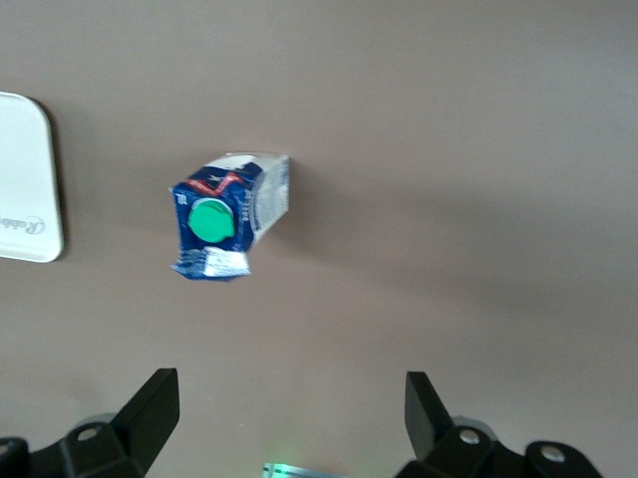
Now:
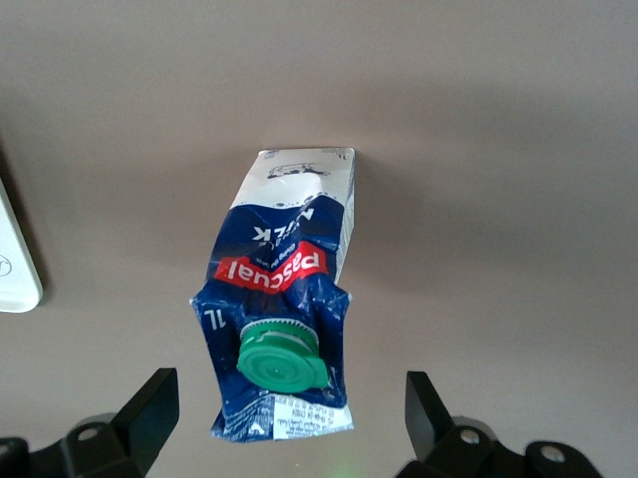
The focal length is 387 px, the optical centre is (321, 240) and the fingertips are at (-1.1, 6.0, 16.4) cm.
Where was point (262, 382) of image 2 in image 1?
[201, 235]
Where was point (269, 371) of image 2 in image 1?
[205, 226]
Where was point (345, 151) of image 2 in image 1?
[281, 155]
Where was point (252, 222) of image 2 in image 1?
[210, 172]
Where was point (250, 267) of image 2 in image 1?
[204, 185]
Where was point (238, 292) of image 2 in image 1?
[195, 190]
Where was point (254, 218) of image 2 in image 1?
[212, 171]
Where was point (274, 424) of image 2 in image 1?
[207, 266]
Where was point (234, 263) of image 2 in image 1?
[196, 181]
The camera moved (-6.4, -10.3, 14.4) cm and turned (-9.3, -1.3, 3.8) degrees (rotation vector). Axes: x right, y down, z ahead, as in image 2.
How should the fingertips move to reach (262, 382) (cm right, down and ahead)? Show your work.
In image 1: (201, 235)
Lens distortion: small
Corrected for the turn = (201, 235) rotated by (9.3, 1.3, -3.8) degrees = (207, 180)
Disparity in y = 180 − 382 = -202 px
Pixels from centre = 180 − 240 = -60 px
Depth = (focal length × move down − pixels from centre × move ahead) / disparity = (387 × (-10.3) − (-60) × 14.4) / (-202) = (-3986.1 − (-864)) / (-202) = -3122.1 / (-202) = 15.5 cm
Right of the camera = (x − centre x) × depth / focal length = (262 − 321) × 15.5 / 387 = -2.4 cm
Down from the camera = (y − centre y) × depth / focal length = (382 − 240) × 15.5 / 387 = 5.7 cm
Offset = (right, down, depth) − fingertips = (-2.4, 5.7, 15.5) − (-1.1, 6.0, 16.4) = (-1.3, -0.3, -0.9) cm
Between the fingers? yes
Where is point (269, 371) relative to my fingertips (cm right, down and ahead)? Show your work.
In image 1: (205, 226)
Lens distortion: small
Corrected for the turn = (205, 226) rotated by (9.3, 1.3, -3.8) degrees = (210, 170)
Disparity in y = 170 − 371 = -201 px
Pixels from centre = 170 − 240 = -70 px
Depth = (focal length × move down − pixels from centre × move ahead) / disparity = (387 × (-10.3) − (-70) × 14.4) / (-201) = (-3986.1 − (-1008)) / (-201) = -2978.1 / (-201) = 14.8 cm
Right of the camera = (x − centre x) × depth / focal length = (269 − 321) × 14.8 / 387 = -2.0 cm
Down from the camera = (y − centre y) × depth / focal length = (371 − 240) × 14.8 / 387 = 5.0 cm
Offset = (right, down, depth) − fingertips = (-2.0, 5.0, 14.8) − (-1.1, 6.0, 16.4) = (-0.9, -1.0, -1.6) cm
Between the fingers? maybe
